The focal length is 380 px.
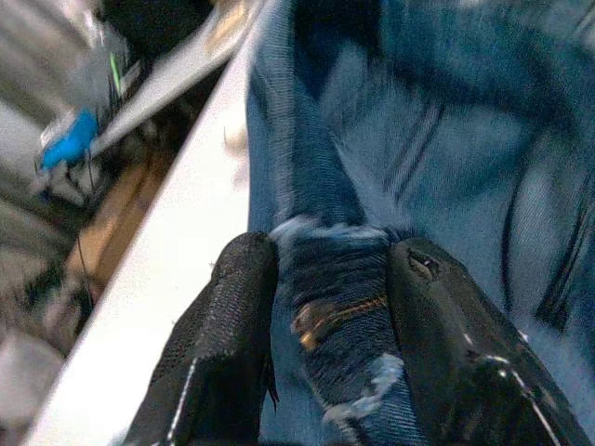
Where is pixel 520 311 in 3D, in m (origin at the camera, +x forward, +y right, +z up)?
(0.102, 0.060, -0.024)

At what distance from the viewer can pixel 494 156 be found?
0.366 feet

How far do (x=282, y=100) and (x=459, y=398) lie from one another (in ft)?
0.283

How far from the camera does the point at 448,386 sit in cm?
6.3

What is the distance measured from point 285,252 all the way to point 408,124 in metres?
0.069

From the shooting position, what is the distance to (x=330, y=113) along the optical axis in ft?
0.432

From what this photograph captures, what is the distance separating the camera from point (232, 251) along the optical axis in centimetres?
8.3

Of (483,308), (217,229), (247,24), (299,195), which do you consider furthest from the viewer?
(247,24)

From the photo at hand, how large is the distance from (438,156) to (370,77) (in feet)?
0.124

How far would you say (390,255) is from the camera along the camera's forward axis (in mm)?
87

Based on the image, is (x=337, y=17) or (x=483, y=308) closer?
(x=483, y=308)

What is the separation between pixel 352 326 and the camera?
8.8cm

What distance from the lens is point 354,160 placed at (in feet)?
0.387

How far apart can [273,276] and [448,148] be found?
76mm

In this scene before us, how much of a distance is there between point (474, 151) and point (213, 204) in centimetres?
32.0

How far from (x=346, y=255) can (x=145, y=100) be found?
934mm

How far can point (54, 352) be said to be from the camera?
0.879 metres

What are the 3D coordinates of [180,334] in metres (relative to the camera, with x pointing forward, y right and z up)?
(0.063, -0.021, -0.019)

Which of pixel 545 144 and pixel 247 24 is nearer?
pixel 545 144

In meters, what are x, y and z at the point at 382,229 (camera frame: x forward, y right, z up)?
(0.098, 0.021, -0.001)

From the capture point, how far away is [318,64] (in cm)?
12.8

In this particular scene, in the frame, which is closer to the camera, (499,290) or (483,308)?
(483,308)

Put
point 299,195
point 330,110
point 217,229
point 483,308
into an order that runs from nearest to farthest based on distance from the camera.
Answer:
1. point 483,308
2. point 299,195
3. point 330,110
4. point 217,229
